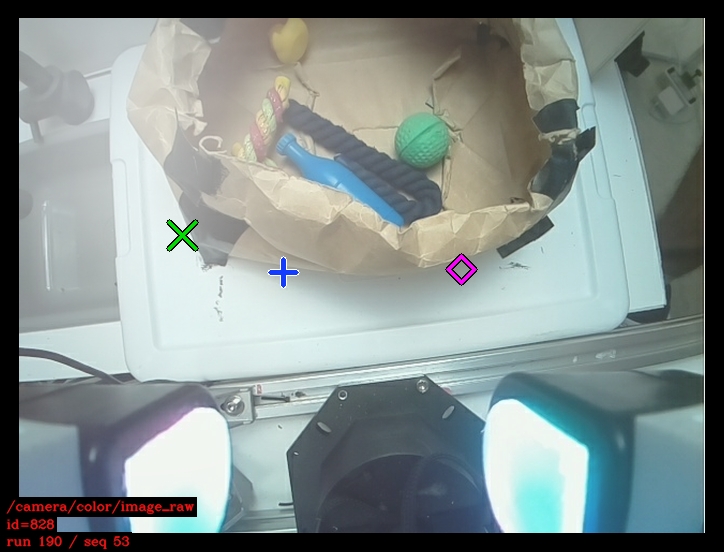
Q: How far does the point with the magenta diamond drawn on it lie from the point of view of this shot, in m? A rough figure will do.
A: 0.34
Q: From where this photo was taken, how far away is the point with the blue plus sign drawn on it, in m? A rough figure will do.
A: 0.35
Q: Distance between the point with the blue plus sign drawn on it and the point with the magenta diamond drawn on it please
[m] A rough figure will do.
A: 0.17
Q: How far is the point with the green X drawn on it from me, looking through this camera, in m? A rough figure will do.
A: 0.35
